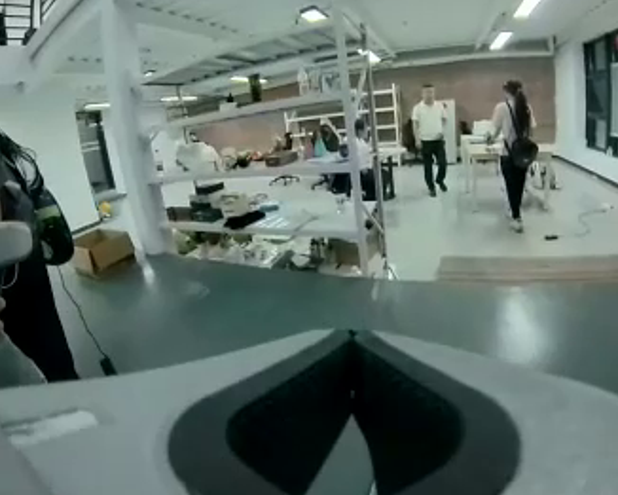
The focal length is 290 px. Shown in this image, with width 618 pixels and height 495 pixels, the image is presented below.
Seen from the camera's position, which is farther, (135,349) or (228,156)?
(228,156)

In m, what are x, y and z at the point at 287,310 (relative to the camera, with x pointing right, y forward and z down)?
(-0.127, 1.684, 0.360)

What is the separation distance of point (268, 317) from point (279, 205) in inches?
44.45

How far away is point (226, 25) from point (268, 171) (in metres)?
2.975

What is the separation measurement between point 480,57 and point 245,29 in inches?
178.44

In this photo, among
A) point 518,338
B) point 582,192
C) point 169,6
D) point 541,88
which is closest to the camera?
point 518,338

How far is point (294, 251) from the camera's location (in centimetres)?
253.7

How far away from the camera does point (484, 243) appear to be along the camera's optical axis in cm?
253.4

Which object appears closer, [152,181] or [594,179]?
[152,181]

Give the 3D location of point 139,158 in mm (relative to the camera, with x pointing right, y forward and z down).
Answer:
(-1544, 2361, -735)

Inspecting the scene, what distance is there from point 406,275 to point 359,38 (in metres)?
1.933

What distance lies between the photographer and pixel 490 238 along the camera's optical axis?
8.477 feet

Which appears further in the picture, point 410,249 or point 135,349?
point 410,249

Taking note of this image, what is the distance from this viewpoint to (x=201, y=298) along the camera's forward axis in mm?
1925

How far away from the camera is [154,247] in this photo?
268.0 cm

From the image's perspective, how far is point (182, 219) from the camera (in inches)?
101.54

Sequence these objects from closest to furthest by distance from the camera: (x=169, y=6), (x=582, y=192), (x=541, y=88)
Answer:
(x=169, y=6) < (x=582, y=192) < (x=541, y=88)

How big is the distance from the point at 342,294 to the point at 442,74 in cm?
544.0

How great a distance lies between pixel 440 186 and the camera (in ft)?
14.031

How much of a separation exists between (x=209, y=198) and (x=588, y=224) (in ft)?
13.079

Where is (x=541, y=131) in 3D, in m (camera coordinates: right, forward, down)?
(4.779, 4.404, -2.240)

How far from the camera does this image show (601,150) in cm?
346.0

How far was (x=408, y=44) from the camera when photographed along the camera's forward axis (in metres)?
4.503
